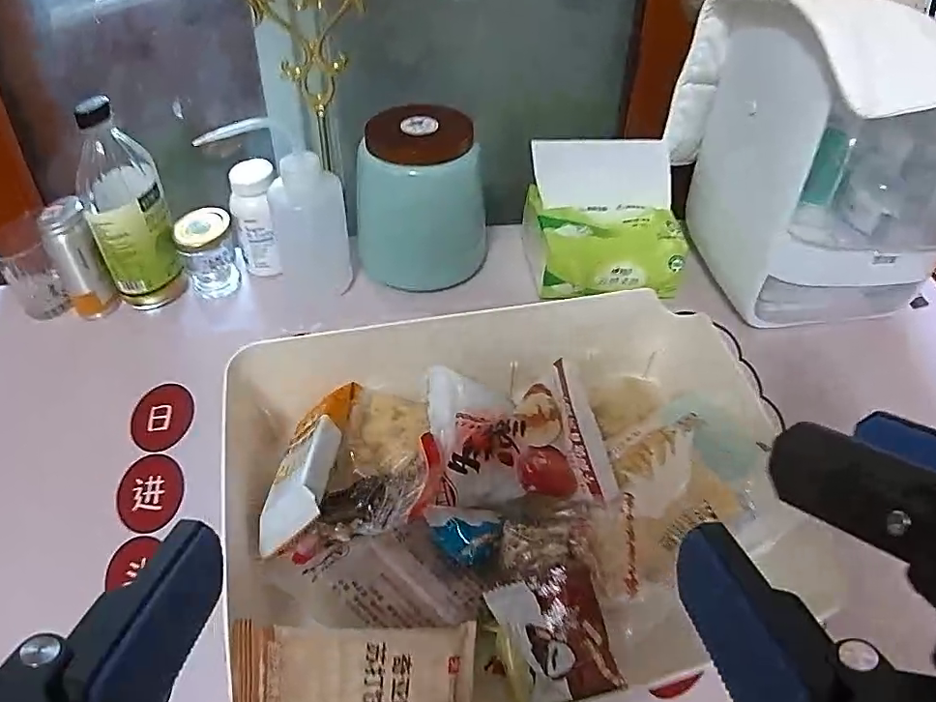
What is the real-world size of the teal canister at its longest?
about 15.5 cm
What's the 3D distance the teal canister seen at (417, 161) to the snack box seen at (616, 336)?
about 19.0 cm
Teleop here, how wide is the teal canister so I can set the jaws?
about 10.0 cm
